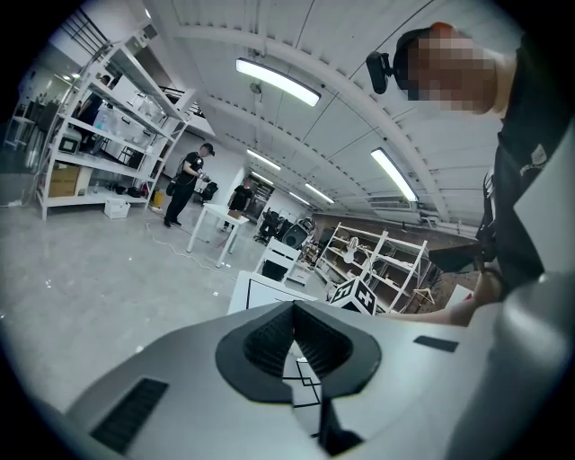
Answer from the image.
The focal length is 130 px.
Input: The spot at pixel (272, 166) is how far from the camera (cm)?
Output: 453.2 centimeters.
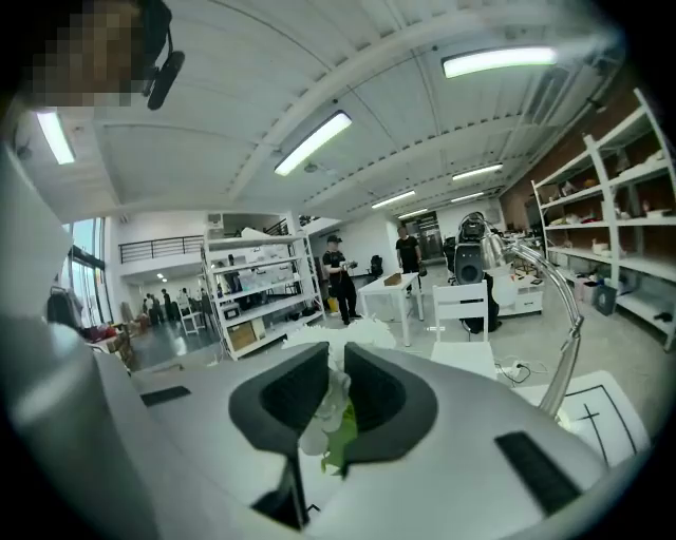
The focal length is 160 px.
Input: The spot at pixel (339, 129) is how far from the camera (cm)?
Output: 135.7 centimeters.
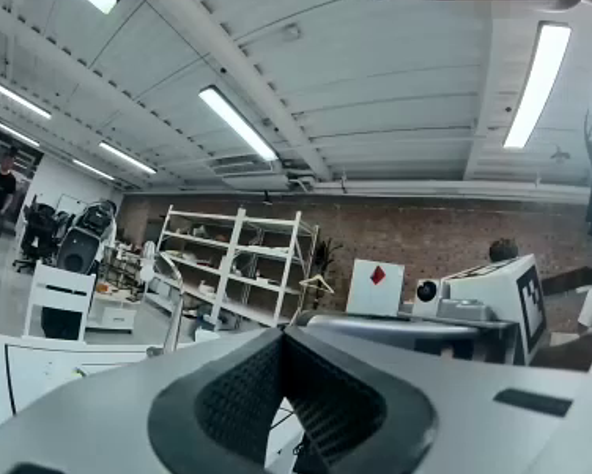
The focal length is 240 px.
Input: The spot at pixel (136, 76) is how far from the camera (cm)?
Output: 204.7 centimeters.
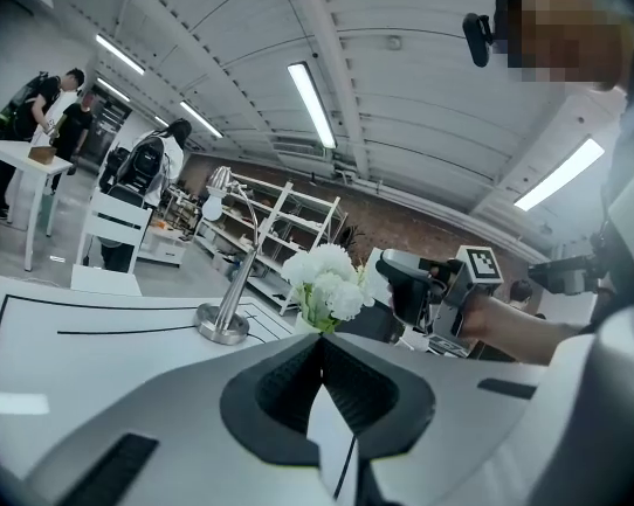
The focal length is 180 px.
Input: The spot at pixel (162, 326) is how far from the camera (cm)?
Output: 30.9 centimeters.
